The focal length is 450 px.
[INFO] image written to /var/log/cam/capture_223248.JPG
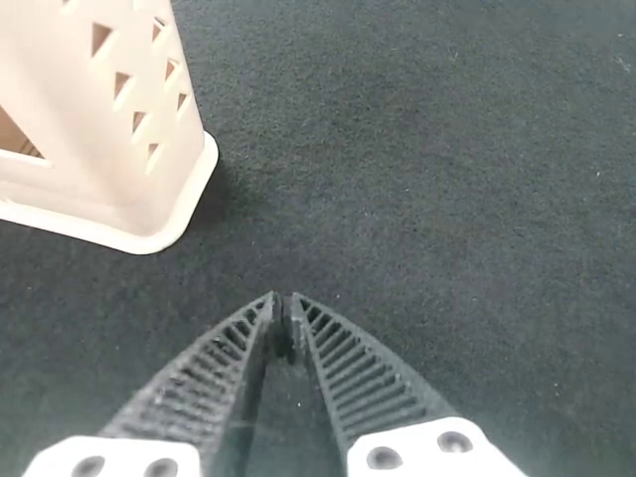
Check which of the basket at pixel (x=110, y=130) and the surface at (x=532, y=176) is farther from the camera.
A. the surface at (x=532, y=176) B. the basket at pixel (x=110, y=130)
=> A
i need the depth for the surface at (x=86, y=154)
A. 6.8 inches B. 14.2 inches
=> A
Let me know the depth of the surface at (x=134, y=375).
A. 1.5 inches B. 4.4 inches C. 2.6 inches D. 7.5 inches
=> D
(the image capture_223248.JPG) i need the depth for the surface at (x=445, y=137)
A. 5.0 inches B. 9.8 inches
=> B
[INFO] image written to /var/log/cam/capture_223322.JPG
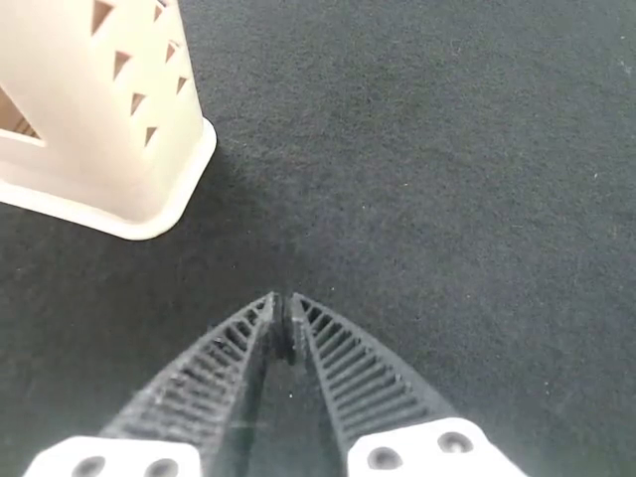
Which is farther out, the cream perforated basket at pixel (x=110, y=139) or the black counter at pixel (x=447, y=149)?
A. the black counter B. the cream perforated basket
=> A
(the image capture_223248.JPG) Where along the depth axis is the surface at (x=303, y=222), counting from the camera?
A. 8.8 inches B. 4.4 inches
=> A
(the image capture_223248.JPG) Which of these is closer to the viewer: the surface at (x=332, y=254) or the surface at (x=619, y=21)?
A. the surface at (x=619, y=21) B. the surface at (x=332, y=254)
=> B
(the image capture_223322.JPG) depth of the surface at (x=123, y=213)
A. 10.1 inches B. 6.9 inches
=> B
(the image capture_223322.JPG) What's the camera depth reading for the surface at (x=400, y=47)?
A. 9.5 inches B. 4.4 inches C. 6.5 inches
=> A
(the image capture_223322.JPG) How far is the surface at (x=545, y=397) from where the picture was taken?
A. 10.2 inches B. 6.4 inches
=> B
